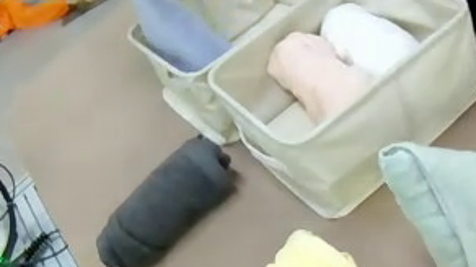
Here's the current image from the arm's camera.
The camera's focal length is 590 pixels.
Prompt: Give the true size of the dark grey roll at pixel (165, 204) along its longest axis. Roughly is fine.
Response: 215 mm

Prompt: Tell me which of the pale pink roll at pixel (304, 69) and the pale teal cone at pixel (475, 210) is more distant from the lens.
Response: the pale pink roll

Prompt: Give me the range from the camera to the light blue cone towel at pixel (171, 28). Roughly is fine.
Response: 837 mm

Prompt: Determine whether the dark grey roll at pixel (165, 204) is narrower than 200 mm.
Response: yes

